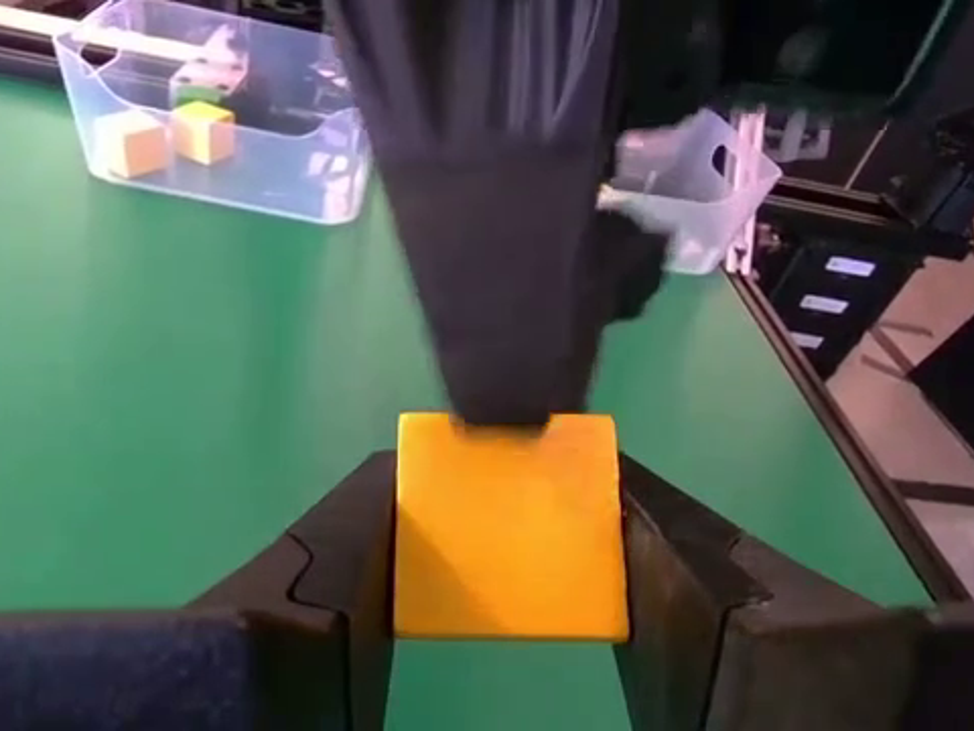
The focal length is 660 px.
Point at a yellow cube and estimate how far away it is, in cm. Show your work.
Position in the image: (199, 120)
Endpoints: (173, 133), (234, 133)
Apparent size = 234 - 173 = 61 px
Actual size: about 3.7 cm
Distance = focal length * actual size / apparent size = 660 * 3.7 / 61 = 40.0 cm
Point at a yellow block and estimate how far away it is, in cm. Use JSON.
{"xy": [510, 567], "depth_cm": 8.5}
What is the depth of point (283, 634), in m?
0.05
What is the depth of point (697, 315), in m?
0.43
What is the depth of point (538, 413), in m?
0.09
